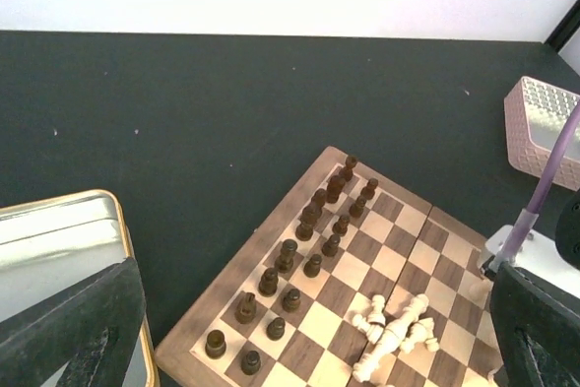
Q: Tell me the gap between the fingertips and the board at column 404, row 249. Use inches.
A: 13 in
